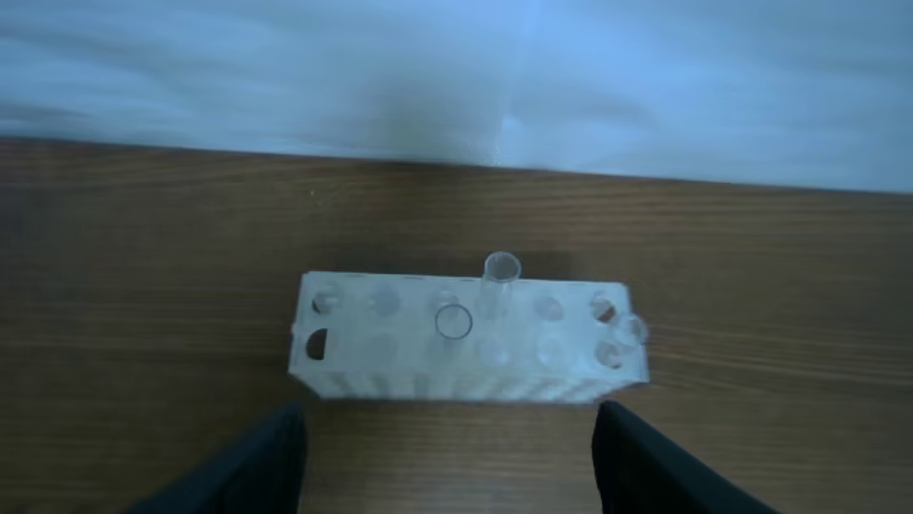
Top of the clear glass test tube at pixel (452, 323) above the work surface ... 91 mm
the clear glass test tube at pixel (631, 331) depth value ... 249 mm
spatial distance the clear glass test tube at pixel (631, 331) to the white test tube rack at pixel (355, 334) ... 147 mm
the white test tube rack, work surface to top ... 95 mm
